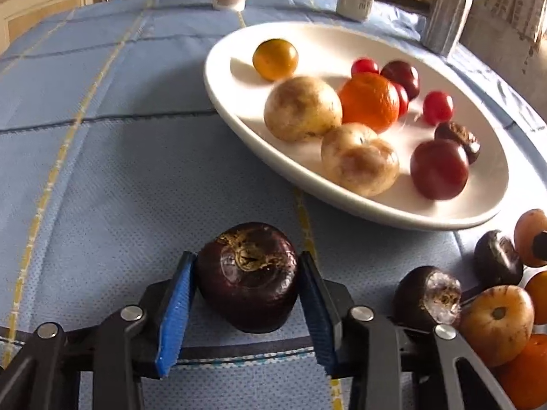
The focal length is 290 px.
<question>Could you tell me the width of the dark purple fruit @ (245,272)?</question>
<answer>Around 38 mm across.</answer>
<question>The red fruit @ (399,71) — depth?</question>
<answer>Maybe 206 mm.</answer>
